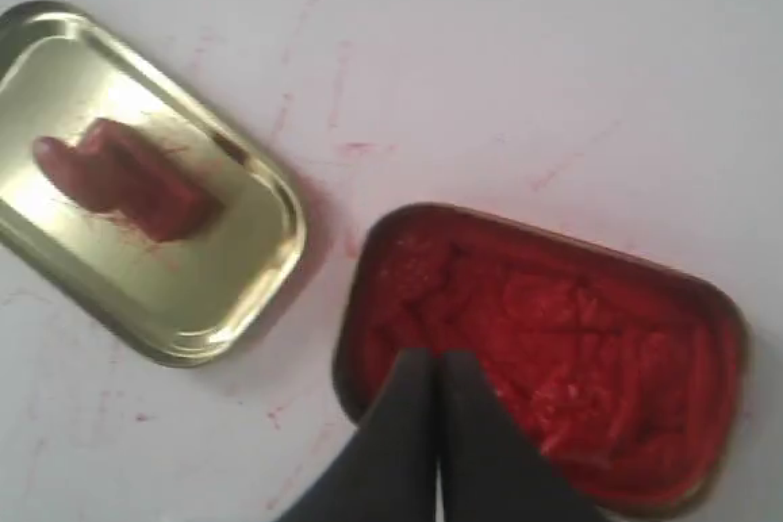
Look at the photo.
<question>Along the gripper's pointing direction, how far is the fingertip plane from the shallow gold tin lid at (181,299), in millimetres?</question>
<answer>The approach-axis offset between the TCP and the shallow gold tin lid at (181,299) is 128 millimetres.</answer>
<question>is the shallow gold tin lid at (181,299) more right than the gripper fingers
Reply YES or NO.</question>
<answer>NO.</answer>
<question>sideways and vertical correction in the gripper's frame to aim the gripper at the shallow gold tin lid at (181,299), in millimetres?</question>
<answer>To center the shallow gold tin lid at (181,299) on the tool axis, the gripper moves 91 millimetres left and 32 millimetres down.</answer>
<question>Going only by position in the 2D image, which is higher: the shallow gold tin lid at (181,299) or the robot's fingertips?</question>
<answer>In the 2D image, the shallow gold tin lid at (181,299) appears higher than the robot's fingertips.</answer>
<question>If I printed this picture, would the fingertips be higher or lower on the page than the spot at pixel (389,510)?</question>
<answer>The fingertips are higher in the picture.</answer>
